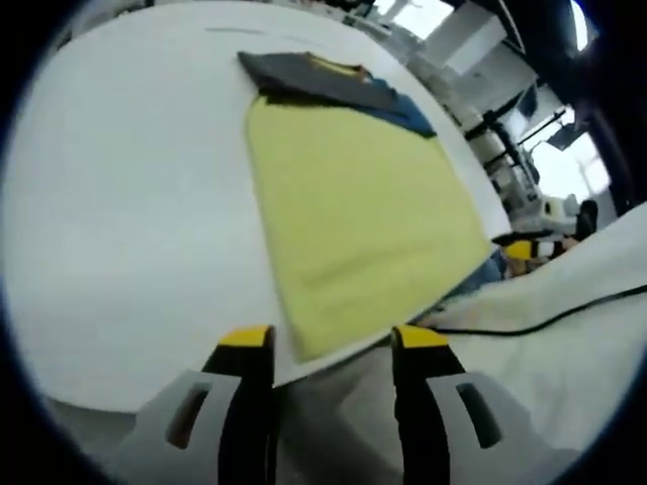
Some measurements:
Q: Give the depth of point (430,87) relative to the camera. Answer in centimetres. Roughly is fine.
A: 250 cm.
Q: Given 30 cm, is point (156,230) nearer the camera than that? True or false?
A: True.
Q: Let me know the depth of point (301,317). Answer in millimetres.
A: 134 mm.
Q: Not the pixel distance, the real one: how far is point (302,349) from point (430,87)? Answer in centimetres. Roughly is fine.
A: 375 cm.
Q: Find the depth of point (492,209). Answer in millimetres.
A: 415 mm.
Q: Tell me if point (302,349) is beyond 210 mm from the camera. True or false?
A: False.
